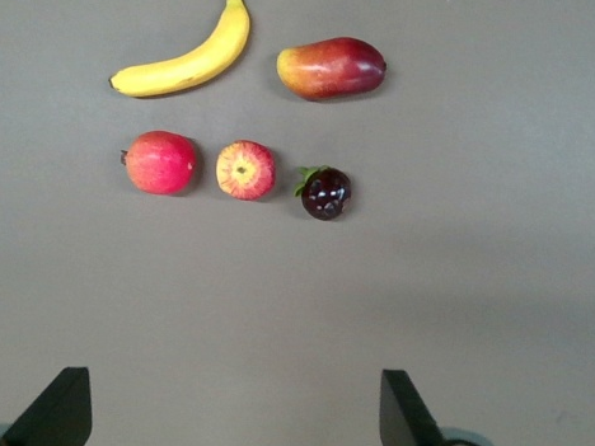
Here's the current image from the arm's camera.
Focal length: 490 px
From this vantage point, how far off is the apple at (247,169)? 54.7 cm.
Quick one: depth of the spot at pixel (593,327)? 62.3 cm.
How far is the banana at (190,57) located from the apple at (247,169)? 15.1 cm.
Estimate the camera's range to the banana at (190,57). 56.3 cm.
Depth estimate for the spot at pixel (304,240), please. 62.1 cm.
